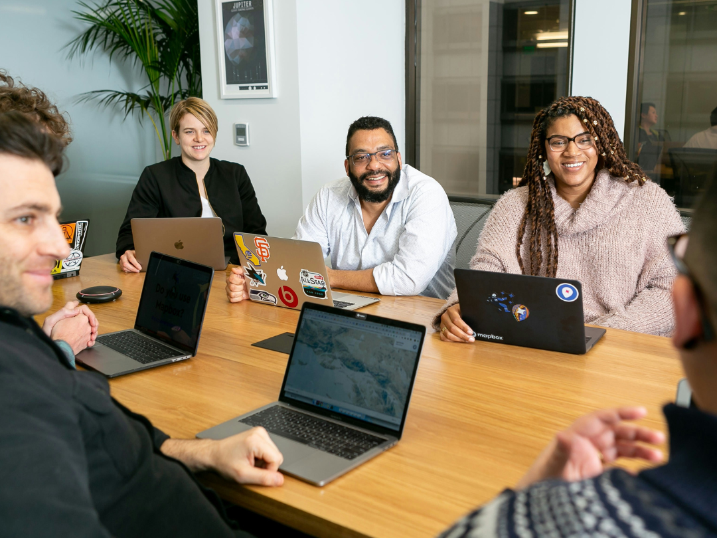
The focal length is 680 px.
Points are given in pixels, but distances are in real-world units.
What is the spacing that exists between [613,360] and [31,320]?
1271mm

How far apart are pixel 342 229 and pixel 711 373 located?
7.77 ft

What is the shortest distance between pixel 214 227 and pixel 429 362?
48.4 inches

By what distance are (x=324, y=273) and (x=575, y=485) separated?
4.99ft

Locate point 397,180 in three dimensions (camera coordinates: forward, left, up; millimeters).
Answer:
(2759, -159, 362)

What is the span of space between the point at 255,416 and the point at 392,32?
3330 millimetres

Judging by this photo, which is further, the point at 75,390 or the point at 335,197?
the point at 335,197

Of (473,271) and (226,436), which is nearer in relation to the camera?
(226,436)

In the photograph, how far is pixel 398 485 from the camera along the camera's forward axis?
1113mm

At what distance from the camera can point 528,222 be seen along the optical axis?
233cm

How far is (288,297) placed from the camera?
220 centimetres

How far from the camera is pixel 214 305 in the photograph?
90.5 inches

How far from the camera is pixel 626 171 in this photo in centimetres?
222

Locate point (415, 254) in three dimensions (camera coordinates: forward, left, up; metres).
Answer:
(2.52, -0.21, 0.06)

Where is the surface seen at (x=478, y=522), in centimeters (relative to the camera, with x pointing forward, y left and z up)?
(57, -10, -21)

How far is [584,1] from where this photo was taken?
3.40 meters

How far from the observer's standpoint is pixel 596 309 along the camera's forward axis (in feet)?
7.23

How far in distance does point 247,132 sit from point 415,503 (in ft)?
10.4

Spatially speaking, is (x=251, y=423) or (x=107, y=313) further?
(x=107, y=313)

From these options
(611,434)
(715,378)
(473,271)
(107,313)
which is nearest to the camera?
(715,378)

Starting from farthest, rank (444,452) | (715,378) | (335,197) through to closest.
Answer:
(335,197) → (444,452) → (715,378)

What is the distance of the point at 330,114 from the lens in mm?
3875

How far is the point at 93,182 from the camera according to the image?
15.1 ft
